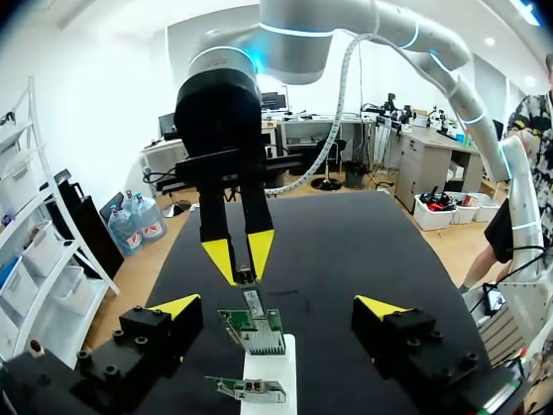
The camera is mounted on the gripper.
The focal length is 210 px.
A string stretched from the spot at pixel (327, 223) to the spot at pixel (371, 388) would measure 0.422 m.
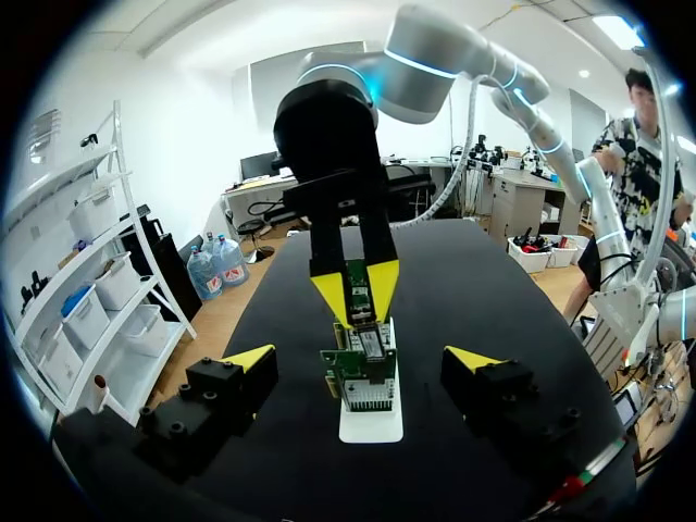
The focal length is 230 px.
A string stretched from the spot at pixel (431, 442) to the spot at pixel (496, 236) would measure 2.236 m.
